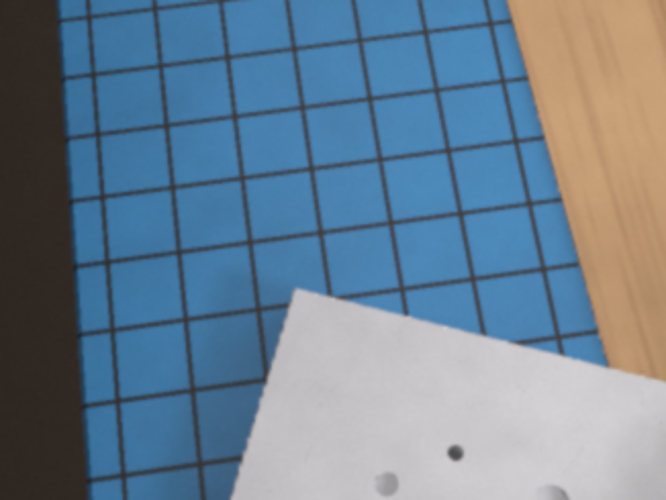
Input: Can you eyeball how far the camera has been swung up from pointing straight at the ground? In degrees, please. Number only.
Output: 21
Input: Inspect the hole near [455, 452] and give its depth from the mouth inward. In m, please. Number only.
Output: 0.009
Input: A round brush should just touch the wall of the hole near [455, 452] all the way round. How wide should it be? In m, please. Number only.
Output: 0.005
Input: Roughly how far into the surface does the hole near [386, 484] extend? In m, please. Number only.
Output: 0.003
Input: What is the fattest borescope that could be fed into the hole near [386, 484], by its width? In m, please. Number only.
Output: 0.008
